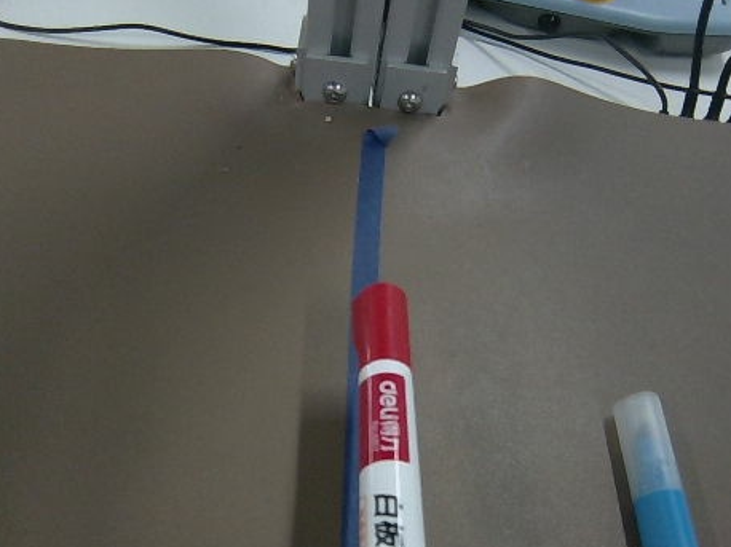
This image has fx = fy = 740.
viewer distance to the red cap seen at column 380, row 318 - 21.1 cm
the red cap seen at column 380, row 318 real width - 1.6 cm
